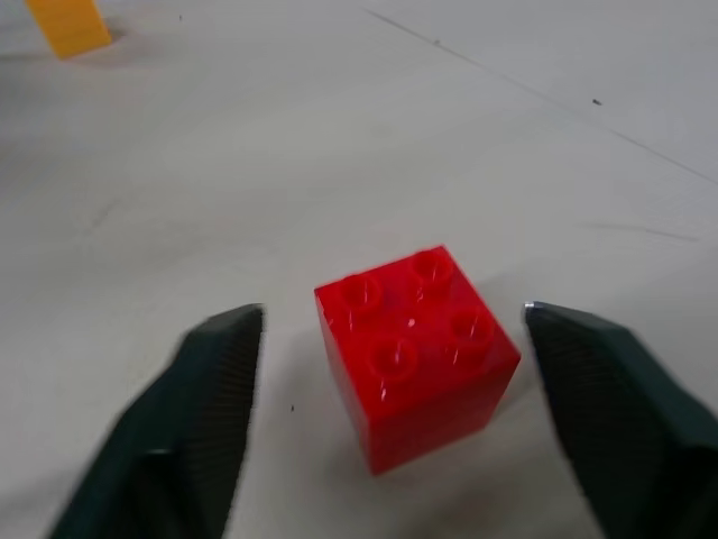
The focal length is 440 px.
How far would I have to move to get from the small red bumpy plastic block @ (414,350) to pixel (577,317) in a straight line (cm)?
Roughly 3.6 cm.
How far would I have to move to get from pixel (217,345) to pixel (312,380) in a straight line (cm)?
Roughly 3.5 cm.
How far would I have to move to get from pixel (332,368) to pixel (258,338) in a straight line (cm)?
Roughly 1.9 cm.
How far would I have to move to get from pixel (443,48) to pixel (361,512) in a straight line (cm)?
Roughly 21.0 cm.
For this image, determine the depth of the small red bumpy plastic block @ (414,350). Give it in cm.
Close to 8.0 cm.
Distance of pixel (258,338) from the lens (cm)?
Estimated at 9.8 cm.
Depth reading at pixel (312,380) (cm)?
Approximately 10.7 cm.
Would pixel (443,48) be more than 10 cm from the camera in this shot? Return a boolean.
True
